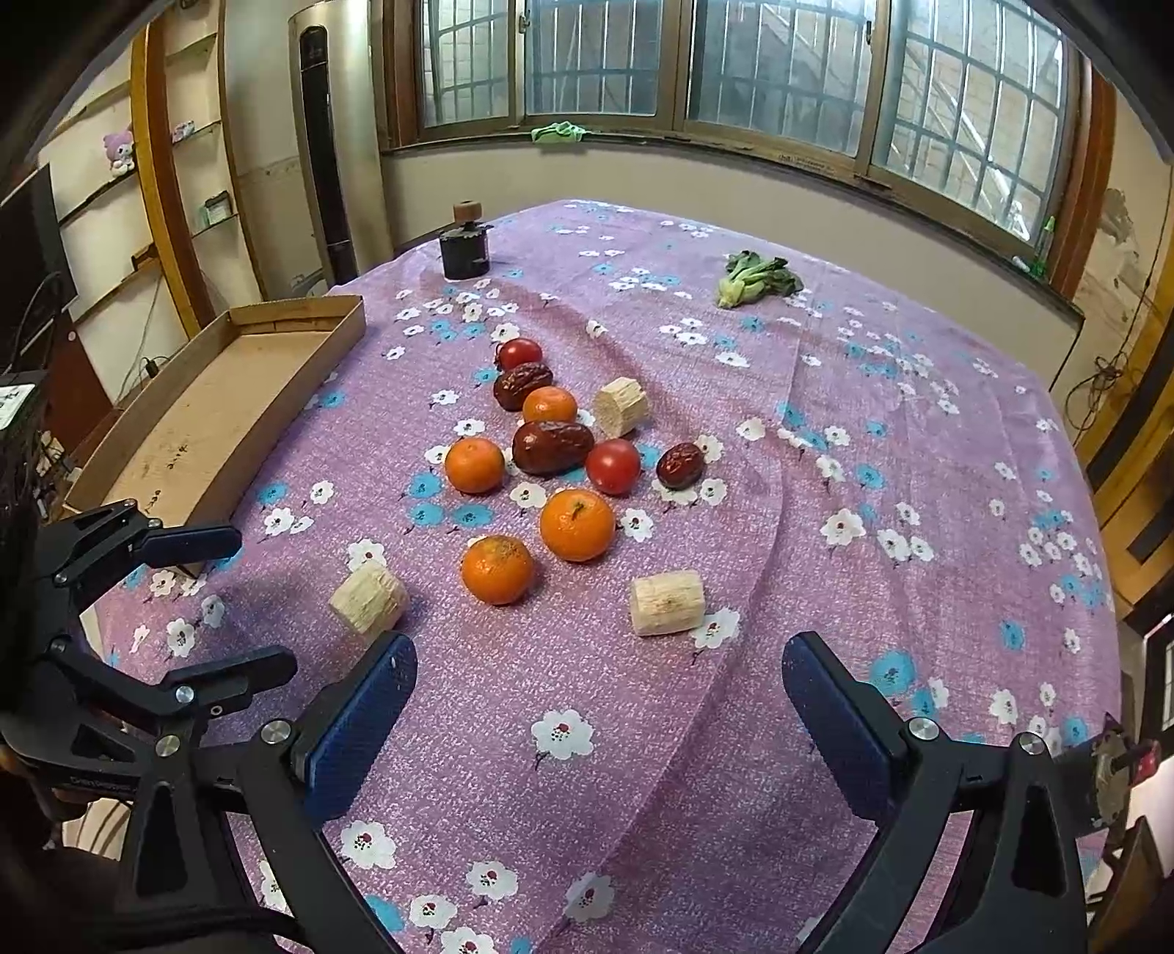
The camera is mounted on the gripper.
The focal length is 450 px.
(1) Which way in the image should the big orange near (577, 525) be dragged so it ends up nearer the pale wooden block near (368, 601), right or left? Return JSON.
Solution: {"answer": "left"}
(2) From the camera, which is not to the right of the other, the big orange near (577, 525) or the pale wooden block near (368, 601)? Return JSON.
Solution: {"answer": "the pale wooden block"}
